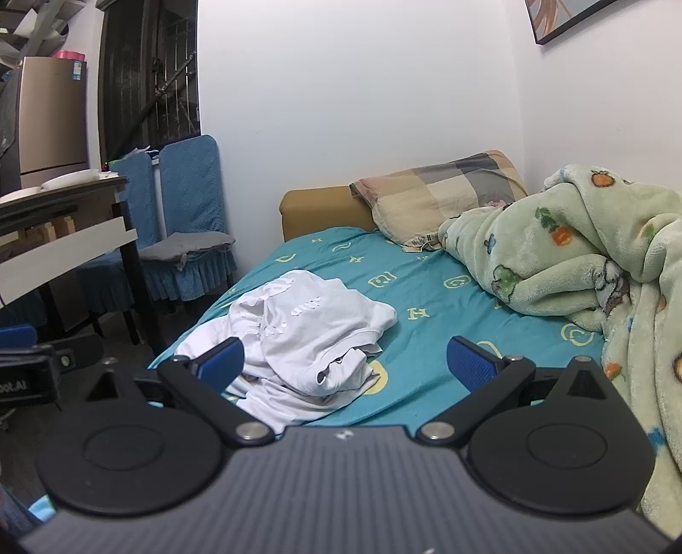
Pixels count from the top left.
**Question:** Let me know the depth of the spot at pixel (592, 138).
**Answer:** Close to 709 mm.

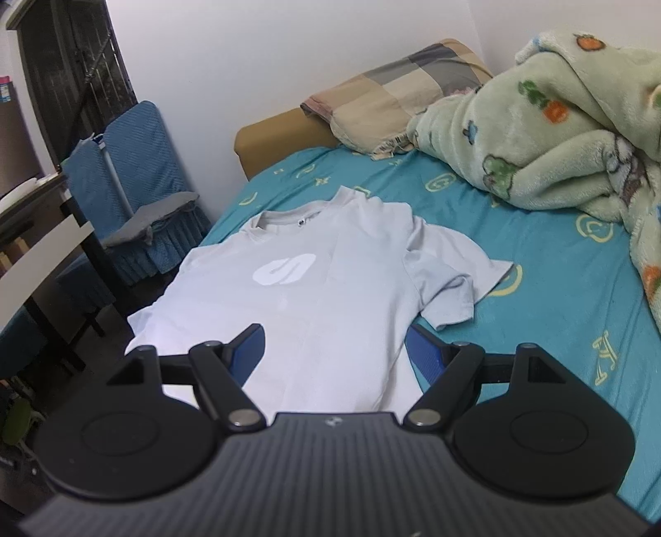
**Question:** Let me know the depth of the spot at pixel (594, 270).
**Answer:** Close to 281 mm.

